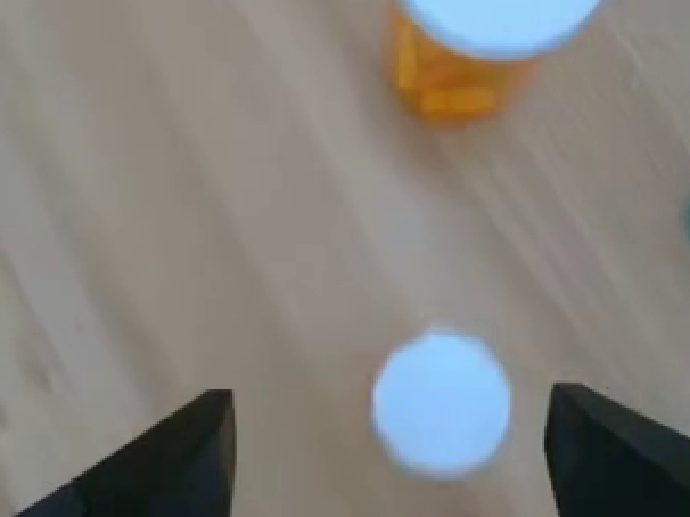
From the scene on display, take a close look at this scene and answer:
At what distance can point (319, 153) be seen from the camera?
0.21 meters

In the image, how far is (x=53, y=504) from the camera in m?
0.07

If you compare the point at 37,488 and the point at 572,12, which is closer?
the point at 572,12

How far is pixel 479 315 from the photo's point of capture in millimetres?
203

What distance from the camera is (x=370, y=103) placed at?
8.28 inches

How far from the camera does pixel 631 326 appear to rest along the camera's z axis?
203 mm

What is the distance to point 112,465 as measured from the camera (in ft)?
0.25

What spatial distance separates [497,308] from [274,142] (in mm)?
77

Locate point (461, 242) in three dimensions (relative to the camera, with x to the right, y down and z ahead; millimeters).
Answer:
(32, -4, 206)

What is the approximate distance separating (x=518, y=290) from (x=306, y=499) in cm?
8.2

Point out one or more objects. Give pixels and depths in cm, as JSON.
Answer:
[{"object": "white cap", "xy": [445, 401], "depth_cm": 14.1}]

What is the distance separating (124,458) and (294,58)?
156mm

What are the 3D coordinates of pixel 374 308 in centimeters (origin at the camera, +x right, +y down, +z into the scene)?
(0.8, 1.4, 20.3)

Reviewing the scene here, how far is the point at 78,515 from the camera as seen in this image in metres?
0.07

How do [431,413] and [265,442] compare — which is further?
[265,442]

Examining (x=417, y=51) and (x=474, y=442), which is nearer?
(x=474, y=442)

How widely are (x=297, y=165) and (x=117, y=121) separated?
0.05 m

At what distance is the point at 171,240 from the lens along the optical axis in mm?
205
